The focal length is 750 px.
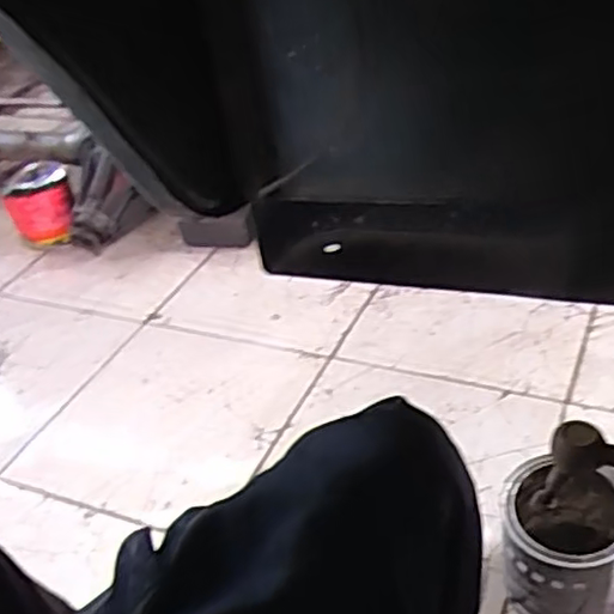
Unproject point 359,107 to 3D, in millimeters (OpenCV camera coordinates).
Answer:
(32, -122, 461)

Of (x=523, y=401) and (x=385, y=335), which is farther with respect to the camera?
(x=385, y=335)

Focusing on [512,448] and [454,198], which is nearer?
[454,198]

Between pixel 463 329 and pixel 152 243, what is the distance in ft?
2.35

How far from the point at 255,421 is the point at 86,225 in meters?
0.61

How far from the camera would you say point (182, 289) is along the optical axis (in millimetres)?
1483

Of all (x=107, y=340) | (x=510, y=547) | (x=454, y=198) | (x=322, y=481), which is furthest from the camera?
(x=107, y=340)

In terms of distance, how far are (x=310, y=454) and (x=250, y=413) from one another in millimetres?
792

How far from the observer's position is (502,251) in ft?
1.78

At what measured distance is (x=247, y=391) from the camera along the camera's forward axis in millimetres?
1251

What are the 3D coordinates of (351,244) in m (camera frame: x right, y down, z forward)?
(0.039, -0.054, 0.656)

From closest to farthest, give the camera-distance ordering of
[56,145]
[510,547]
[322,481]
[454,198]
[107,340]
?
[322,481]
[454,198]
[510,547]
[107,340]
[56,145]

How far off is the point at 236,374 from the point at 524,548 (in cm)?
63.3

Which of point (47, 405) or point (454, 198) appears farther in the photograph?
point (47, 405)

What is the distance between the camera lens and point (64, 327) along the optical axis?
4.759ft

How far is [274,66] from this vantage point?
1.540 ft

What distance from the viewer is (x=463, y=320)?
4.282 feet

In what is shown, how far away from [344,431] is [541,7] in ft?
0.86

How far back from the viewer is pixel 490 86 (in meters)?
0.43

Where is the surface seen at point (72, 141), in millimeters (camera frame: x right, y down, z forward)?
(-503, -355, 1665)

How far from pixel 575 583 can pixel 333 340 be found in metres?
0.63

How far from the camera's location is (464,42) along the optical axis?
0.40 metres

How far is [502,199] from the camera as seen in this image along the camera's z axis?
1.608 feet
